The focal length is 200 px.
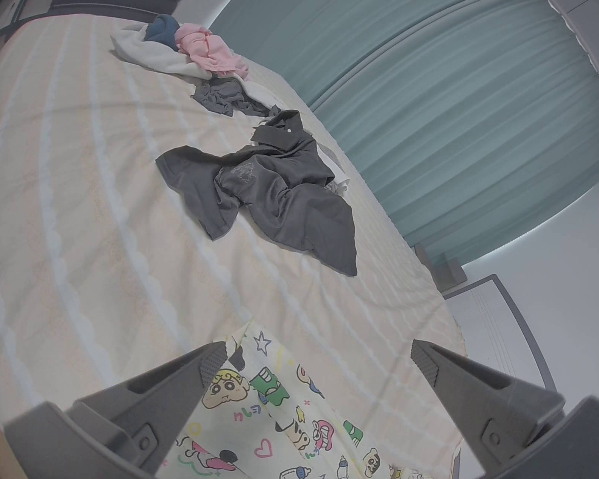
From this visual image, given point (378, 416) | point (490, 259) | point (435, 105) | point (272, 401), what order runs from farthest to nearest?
1. point (490, 259)
2. point (435, 105)
3. point (378, 416)
4. point (272, 401)

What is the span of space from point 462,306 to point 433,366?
140.4 cm

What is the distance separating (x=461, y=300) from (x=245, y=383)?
1.46m

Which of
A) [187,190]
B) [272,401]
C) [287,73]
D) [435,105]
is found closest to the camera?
[272,401]

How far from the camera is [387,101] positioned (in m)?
1.11

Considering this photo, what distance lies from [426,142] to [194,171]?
1454mm

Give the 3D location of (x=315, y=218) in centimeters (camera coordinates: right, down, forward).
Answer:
(3.1, -4.1, 37.3)

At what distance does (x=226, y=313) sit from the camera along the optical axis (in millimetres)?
208

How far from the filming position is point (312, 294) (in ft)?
1.05

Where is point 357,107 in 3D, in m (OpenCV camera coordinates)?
(0.396, -0.951, 1.214)

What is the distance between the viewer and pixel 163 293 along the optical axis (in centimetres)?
17.3

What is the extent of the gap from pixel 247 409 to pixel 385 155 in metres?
1.52

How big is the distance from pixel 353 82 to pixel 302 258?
145.3cm

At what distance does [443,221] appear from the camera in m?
1.31

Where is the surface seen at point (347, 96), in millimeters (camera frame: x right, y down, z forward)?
(324, -1038, 1210)

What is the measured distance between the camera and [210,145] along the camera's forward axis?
1.072 ft

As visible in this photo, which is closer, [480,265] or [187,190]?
[187,190]

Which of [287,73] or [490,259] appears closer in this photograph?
[490,259]

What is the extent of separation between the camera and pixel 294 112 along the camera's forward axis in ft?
1.44

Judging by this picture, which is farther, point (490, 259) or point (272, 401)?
point (490, 259)

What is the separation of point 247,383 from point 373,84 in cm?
164.1

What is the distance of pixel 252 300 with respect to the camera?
0.785 ft

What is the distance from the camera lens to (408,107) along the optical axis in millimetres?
1068
